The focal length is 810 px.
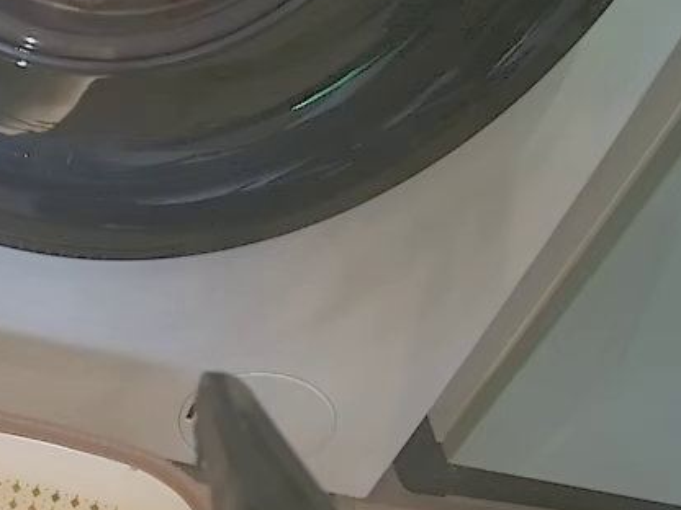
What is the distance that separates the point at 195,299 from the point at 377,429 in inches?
6.99

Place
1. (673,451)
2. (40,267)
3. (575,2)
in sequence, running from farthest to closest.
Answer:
(673,451), (40,267), (575,2)

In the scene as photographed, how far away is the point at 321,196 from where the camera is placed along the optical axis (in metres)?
0.427

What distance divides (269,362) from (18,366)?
0.175m

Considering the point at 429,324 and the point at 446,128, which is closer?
the point at 446,128

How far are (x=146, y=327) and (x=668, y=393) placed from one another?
0.350 metres

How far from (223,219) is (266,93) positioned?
0.228 ft

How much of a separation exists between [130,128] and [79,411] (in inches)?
10.22

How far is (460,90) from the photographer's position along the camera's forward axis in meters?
0.404

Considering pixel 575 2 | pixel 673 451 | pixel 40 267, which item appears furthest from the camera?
pixel 673 451

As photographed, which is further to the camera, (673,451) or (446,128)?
(673,451)

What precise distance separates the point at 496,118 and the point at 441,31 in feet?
0.186

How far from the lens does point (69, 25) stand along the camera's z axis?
1.352 ft

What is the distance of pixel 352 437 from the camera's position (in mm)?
615

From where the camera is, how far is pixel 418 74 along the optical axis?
0.397 metres

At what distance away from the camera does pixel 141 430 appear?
0.590 m

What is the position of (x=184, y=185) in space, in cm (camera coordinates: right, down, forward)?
(-7.8, -3.6, 41.7)

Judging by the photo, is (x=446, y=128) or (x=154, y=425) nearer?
(x=446, y=128)

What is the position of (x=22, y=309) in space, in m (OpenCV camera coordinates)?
(-0.204, 0.035, 0.504)

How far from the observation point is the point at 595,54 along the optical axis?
448mm

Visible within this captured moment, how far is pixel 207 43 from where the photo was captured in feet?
1.346

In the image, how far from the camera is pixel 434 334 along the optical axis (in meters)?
0.556

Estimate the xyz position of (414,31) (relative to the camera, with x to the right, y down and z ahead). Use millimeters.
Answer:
(30, -97, 387)
